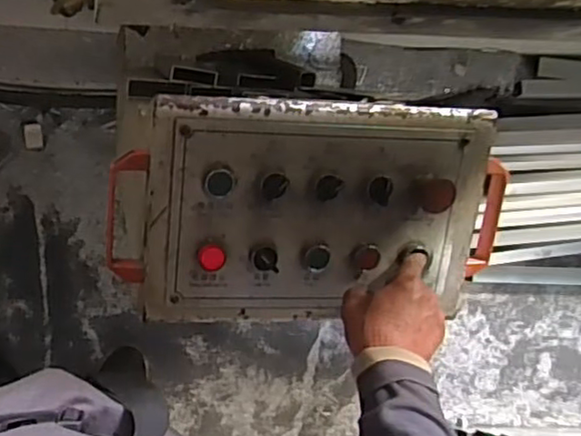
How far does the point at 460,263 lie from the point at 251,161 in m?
0.263

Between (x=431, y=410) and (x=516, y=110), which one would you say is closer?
(x=431, y=410)

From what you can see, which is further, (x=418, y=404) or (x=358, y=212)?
(x=358, y=212)

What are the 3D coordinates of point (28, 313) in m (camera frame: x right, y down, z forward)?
(-0.548, 0.199, 1.289)

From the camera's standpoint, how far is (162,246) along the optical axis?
0.640 m

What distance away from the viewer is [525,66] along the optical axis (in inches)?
60.34

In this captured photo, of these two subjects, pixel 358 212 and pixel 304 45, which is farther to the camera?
pixel 304 45

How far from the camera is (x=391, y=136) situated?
2.233ft

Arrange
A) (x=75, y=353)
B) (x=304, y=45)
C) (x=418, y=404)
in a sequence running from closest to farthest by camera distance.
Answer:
(x=418, y=404)
(x=304, y=45)
(x=75, y=353)

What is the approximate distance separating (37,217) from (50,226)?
0.107 ft

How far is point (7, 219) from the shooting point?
4.219 ft

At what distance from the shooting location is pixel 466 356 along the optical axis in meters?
1.675

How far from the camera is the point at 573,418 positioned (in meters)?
1.802

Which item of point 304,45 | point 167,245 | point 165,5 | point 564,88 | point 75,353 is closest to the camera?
point 165,5

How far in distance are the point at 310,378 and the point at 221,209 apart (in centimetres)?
92.9

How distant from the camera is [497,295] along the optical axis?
5.751 feet

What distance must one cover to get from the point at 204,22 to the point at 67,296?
3.102ft

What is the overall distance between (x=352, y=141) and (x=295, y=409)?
95.0cm

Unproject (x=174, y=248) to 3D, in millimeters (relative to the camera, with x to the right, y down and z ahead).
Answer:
(-119, 30, 643)

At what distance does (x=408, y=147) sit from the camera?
27.19 inches

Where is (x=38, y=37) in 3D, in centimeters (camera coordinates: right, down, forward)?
(-47.4, -33.8, 117.4)

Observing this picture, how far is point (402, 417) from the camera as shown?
54.1cm
